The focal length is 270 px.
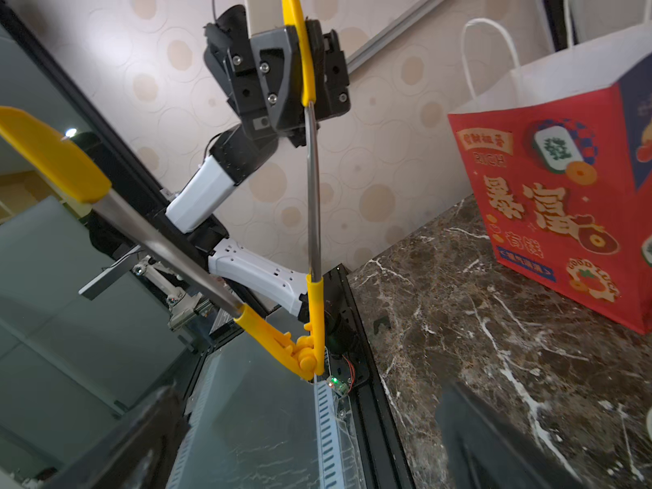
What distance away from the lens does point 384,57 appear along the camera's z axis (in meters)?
0.667

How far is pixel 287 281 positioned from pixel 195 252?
173mm

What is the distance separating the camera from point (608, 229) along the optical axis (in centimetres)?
29.2

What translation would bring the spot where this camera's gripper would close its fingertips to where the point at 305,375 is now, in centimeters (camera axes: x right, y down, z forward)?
(-1.6, 6.8, 16.8)

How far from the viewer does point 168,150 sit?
675 millimetres

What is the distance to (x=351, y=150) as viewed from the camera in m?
0.734

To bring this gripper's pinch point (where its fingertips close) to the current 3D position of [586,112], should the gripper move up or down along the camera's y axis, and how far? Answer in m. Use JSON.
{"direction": "up", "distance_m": 0.155}

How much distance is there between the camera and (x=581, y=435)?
0.293 meters

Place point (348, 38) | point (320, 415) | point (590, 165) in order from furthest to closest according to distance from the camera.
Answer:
point (348, 38) > point (320, 415) > point (590, 165)

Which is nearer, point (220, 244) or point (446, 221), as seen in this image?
point (220, 244)

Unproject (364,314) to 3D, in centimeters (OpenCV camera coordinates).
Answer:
(8.3, 14.4, 61.5)

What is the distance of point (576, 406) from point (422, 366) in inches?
6.95

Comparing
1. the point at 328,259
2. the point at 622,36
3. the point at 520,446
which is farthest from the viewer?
the point at 328,259

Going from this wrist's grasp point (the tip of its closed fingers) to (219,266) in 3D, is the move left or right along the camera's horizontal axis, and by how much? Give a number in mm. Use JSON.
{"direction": "left", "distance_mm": 193}

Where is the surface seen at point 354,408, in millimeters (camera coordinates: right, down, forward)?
(44, 249, 450)

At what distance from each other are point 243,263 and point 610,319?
523 mm

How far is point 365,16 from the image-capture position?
634 millimetres

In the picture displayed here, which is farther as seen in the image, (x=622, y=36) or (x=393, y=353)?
(x=393, y=353)

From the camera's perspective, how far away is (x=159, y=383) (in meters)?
2.801

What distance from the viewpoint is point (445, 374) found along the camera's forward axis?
0.414m

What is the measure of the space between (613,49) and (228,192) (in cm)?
48.1

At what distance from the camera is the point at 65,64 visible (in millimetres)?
586

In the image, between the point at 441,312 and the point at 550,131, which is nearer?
the point at 550,131

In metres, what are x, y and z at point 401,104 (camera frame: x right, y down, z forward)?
(0.191, -0.333, 0.708)

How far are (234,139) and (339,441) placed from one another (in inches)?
16.94

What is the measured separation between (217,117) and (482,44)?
2.183 ft

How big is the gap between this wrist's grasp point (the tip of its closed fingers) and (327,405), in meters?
0.439
